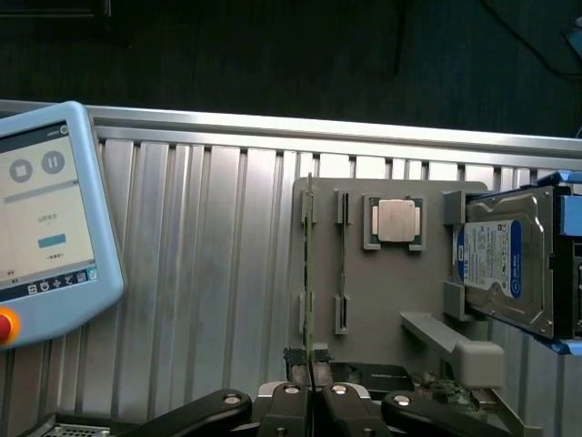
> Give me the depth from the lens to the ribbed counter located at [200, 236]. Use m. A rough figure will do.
About 0.39 m.
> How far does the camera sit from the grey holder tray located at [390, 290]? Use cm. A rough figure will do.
About 38 cm.
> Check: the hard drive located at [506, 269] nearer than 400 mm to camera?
Yes.
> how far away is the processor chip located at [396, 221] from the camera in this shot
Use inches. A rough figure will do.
About 14 in.
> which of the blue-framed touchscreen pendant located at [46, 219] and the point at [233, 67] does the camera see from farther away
The point at [233, 67].
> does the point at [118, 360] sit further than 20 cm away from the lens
Yes.
